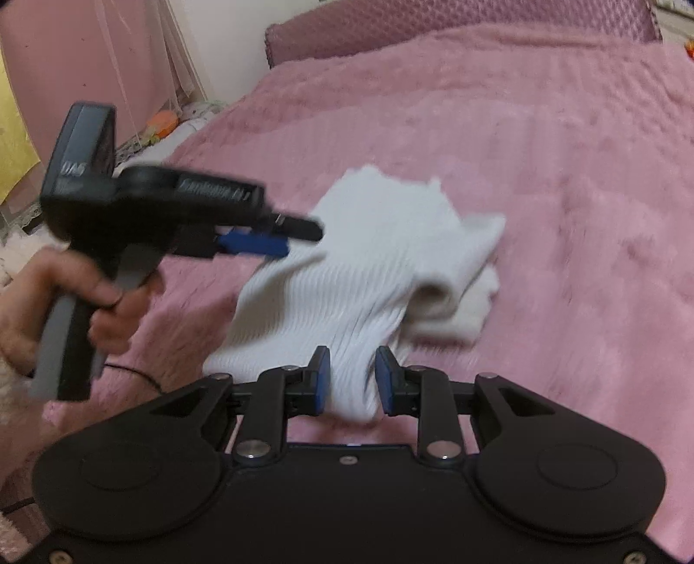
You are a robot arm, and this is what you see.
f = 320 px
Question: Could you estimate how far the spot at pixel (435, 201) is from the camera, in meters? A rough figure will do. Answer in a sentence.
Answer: The spot at pixel (435, 201) lies at roughly 0.30m from the camera.

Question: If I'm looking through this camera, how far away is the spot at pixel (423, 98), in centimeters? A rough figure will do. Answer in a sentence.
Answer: The distance between the lens and the spot at pixel (423, 98) is 75cm.

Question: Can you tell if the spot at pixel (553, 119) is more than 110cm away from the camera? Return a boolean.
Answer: false

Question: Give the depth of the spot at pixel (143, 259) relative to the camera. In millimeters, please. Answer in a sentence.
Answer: The distance from the camera to the spot at pixel (143, 259) is 172mm.

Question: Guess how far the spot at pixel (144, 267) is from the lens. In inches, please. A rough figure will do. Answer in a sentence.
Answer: In camera coordinates, the spot at pixel (144, 267) has a depth of 7in.

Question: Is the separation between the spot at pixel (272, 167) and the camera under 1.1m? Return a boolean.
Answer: true

